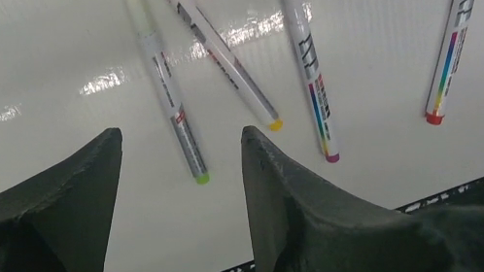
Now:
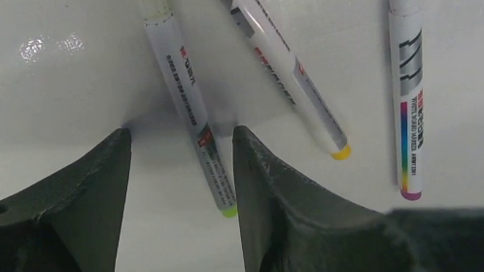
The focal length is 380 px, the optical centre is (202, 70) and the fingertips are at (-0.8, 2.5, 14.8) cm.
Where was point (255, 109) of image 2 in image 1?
[212, 94]
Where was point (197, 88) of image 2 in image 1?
[173, 80]
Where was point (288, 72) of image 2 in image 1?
[230, 64]
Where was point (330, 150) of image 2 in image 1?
[268, 123]
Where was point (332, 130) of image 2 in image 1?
[267, 108]
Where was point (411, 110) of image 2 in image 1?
[316, 89]
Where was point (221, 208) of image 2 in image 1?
[195, 175]
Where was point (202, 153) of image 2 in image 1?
[179, 128]
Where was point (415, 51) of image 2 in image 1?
[309, 46]
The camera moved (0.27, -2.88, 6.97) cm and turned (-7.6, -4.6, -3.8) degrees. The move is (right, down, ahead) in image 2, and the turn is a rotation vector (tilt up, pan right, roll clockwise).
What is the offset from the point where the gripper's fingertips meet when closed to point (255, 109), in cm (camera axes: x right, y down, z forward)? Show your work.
Match in image 1: (212, 94)
Lens distortion: small
Without the rotation = (212, 94) rotated by (7.6, 4.6, 3.8) degrees = (243, 45)
Parallax in y = 45 - 109 = -64 px
Pixels from centre = 45 - 70 = -25 px
Depth = (focal length * move down - pixels from centre * move ahead) / parallax = (380 * (-2.88) - (-25) * 6.97) / (-64) = (-1094.4 - (-174.25)) / (-64) = -920.15 / (-64) = 14.4 cm
Right of the camera = (x - centre x) * depth / focal length = (255 - 202) * 14.4 / 380 = 2.0 cm
Down from the camera = (y - centre y) * depth / focal length = (109 - 70) * 14.4 / 380 = 1.5 cm
From the fingertips = (right, down, depth) - fingertips = (2.0, 1.5, 14.4) - (-0.8, 2.5, 14.8) = (2.8, -1.0, -0.4) cm
Between the fingers? maybe
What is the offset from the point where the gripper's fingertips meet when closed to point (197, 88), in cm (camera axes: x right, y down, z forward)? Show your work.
Match in image 1: (173, 80)
Lens distortion: small
Without the rotation = (173, 80) rotated by (7.6, 4.6, 3.8) degrees = (205, 29)
Parallax in y = 29 - 88 = -59 px
Pixels from centre = 29 - 70 = -41 px
Depth = (focal length * move down - pixels from centre * move ahead) / parallax = (380 * (-2.88) - (-41) * 6.97) / (-59) = (-1094.4 - (-285.77)) / (-59) = -808.63 / (-59) = 13.7 cm
Right of the camera = (x - centre x) * depth / focal length = (197 - 202) * 13.7 / 380 = -0.2 cm
Down from the camera = (y - centre y) * depth / focal length = (88 - 70) * 13.7 / 380 = 0.6 cm
From the fingertips = (right, down, depth) - fingertips = (-0.2, 0.6, 13.7) - (-0.8, 2.5, 14.8) = (0.6, -1.9, -1.1) cm
Between the fingers? no
